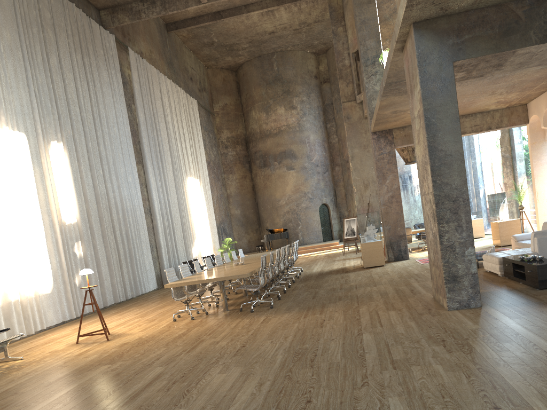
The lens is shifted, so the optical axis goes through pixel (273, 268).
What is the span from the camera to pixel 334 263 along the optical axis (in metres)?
16.5

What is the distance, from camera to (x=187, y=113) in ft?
73.3

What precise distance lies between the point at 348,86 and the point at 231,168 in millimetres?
10155

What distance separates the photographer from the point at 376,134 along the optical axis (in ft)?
45.0

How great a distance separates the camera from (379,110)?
11014mm

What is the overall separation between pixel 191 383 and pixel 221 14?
67.6ft

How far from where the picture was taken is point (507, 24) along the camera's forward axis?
5968 millimetres

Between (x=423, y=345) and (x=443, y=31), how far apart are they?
13.4 ft

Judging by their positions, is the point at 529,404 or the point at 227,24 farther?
the point at 227,24

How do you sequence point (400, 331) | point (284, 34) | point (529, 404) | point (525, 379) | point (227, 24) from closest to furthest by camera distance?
point (529, 404) < point (525, 379) < point (400, 331) < point (227, 24) < point (284, 34)

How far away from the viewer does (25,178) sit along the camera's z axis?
10336 millimetres

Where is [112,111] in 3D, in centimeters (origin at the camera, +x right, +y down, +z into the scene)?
(-509, -497, 1484)

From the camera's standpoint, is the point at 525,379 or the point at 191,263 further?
the point at 191,263

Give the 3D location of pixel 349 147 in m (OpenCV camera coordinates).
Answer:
(3.34, -5.33, 20.59)

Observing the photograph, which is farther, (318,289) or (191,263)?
(191,263)

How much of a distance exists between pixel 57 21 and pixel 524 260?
12690 mm

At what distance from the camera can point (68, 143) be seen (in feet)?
40.0

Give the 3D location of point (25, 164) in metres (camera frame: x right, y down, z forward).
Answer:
(-5.49, -2.30, 10.42)

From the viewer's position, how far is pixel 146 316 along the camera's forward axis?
1032 cm

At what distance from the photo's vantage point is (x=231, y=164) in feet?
93.6

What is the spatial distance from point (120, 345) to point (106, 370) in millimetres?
1532

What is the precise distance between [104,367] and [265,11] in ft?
67.4

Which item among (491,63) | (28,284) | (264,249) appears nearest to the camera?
(491,63)
